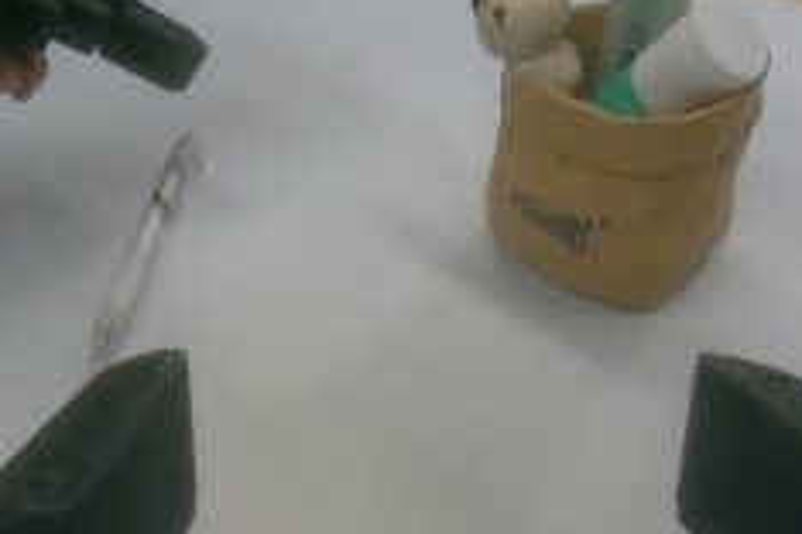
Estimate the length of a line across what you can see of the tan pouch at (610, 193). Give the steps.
Actual size ≈ 7.9 cm
Edge pixels: (488, 193), (731, 193)
Size in the image = 731 - 488 = 243 px
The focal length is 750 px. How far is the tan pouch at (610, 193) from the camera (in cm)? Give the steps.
Distance from the camera = focal length · actual size / size in the image = 750 · 7.9 / 243 = 24.4 cm
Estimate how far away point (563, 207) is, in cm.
23.9
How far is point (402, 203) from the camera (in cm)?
31.9
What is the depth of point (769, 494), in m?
0.084
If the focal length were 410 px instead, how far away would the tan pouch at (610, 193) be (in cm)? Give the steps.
Distance from the camera = focal length · actual size / size in the image = 410 · 7.9 / 243 = 13.3 cm
